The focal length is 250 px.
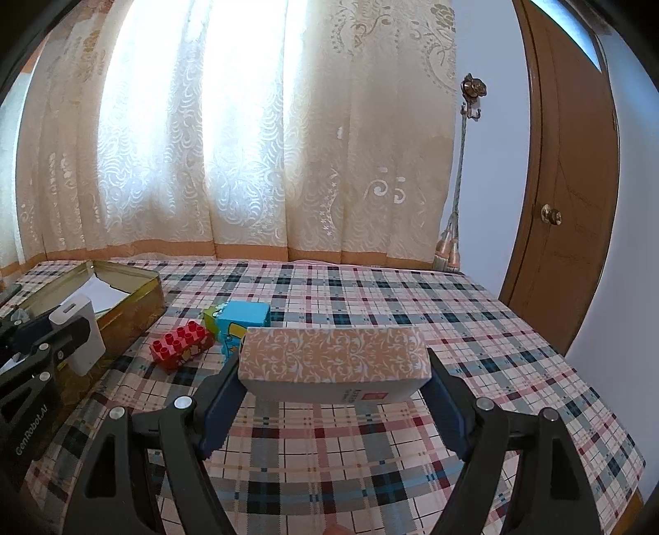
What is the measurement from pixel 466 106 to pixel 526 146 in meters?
0.24

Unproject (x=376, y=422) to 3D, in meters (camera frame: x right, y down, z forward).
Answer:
(0.036, 0.113, 0.182)

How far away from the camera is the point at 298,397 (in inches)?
3.85

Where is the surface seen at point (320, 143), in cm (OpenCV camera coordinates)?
(-2.0, -24.1, 38.9)

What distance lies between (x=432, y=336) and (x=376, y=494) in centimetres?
21.8

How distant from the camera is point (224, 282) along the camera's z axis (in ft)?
1.25

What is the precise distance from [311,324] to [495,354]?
0.797ft

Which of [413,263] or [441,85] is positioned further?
[413,263]

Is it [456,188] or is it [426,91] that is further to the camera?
[456,188]

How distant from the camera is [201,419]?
0.200 ft

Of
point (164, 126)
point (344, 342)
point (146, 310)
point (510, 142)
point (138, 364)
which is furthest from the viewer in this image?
point (510, 142)

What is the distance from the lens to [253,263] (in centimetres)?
45.8

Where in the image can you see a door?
[577,185]

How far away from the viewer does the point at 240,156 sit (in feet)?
1.23

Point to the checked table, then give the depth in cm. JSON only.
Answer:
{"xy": [412, 296], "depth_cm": 40.1}

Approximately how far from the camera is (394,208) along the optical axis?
0.45 m

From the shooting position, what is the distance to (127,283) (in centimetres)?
28.9

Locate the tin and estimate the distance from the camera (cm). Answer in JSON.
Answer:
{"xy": [136, 304], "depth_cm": 22.3}

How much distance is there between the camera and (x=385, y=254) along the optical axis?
503mm

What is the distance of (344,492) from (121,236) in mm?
594
